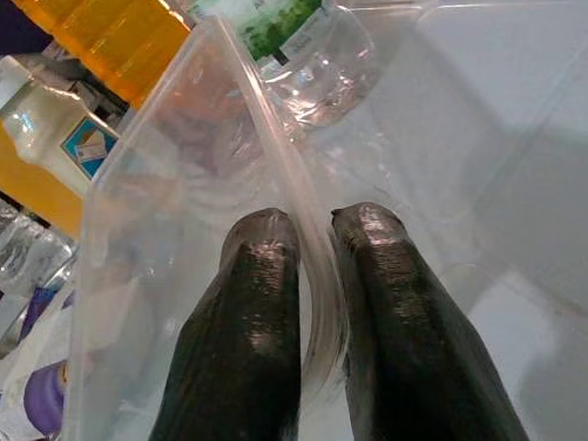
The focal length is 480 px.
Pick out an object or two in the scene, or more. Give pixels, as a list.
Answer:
- thin wall (171,189)

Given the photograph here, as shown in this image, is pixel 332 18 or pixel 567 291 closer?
pixel 567 291

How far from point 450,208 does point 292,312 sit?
10.7 cm

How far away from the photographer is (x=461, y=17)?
0.726ft

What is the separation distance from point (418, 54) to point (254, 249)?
18.5 cm

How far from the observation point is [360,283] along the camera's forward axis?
2.91 inches

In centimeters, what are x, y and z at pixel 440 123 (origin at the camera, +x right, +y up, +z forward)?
(5.7, 3.8, 18.5)

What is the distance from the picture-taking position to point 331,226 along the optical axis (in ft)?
0.305

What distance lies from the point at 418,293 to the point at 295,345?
0.061 ft

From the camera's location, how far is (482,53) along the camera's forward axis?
0.193 metres

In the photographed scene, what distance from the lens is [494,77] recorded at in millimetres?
179

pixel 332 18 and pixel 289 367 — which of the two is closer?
pixel 289 367

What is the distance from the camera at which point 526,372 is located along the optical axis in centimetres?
11.6

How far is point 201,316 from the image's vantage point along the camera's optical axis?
2.63 inches

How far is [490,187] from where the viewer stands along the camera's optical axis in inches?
5.97

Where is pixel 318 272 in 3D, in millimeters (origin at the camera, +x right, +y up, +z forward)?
(4, -9, 87)

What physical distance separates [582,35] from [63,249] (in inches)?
16.13

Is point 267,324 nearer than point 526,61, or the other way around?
point 267,324
